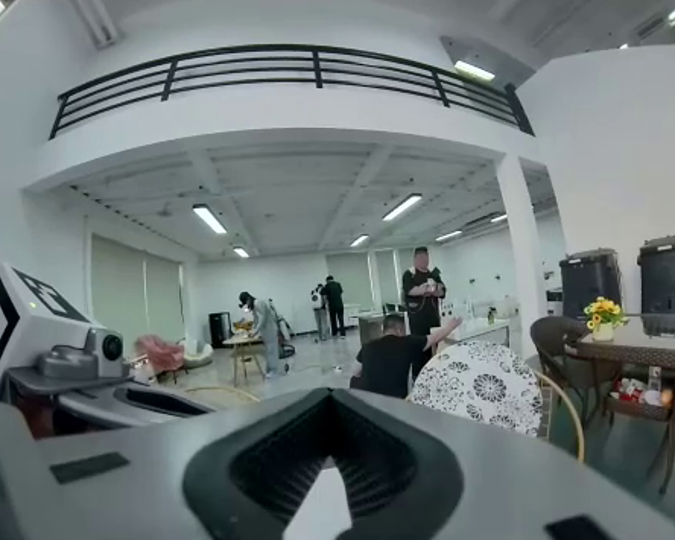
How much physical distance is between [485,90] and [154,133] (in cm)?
403.8

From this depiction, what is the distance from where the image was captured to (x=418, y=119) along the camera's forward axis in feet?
6.289

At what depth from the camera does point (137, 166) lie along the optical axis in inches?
72.49

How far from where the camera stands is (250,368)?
363.8 cm

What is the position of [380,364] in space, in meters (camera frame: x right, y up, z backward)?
(0.291, -0.630, -1.462)

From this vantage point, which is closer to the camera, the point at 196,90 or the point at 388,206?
the point at 196,90

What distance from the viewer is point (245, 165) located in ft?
7.723

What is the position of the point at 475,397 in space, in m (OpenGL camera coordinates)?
(0.421, -0.387, -0.589)

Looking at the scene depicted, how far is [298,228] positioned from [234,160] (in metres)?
2.216

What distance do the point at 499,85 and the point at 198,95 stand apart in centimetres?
417.5

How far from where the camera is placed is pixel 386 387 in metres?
1.430

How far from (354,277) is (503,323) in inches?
121.45

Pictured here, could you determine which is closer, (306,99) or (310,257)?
(306,99)

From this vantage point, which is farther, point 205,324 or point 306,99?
point 205,324

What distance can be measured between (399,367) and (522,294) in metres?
1.801

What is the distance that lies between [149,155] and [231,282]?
10.495 ft

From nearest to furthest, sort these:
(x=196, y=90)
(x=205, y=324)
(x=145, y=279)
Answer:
(x=196, y=90) < (x=145, y=279) < (x=205, y=324)

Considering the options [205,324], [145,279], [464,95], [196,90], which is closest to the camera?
[196,90]

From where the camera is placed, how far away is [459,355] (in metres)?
0.661

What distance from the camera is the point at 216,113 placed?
4.994ft

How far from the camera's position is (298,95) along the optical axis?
167.0 centimetres

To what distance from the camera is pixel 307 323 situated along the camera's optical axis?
4.694 metres

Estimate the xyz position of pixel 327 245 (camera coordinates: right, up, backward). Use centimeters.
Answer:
(-20.2, 49.7, -468.0)
